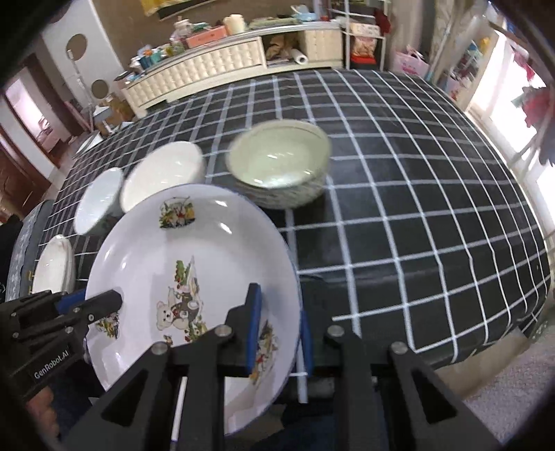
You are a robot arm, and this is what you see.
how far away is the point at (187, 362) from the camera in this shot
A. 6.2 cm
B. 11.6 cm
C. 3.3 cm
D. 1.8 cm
A
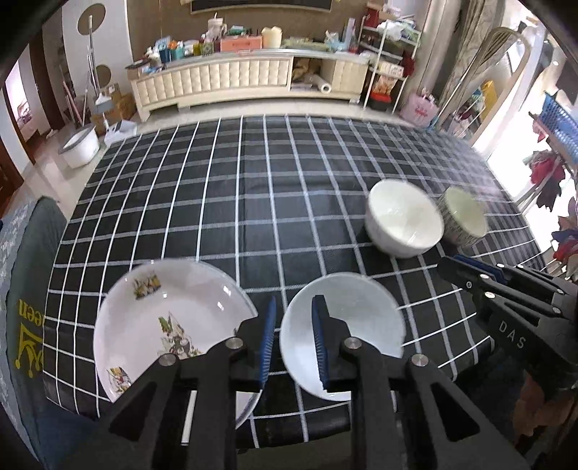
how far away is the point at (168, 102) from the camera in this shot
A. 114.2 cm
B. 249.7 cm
A
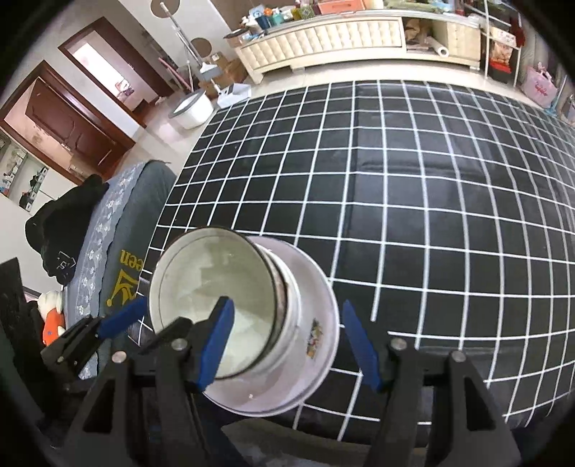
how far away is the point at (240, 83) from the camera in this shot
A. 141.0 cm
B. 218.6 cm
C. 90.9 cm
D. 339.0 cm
A
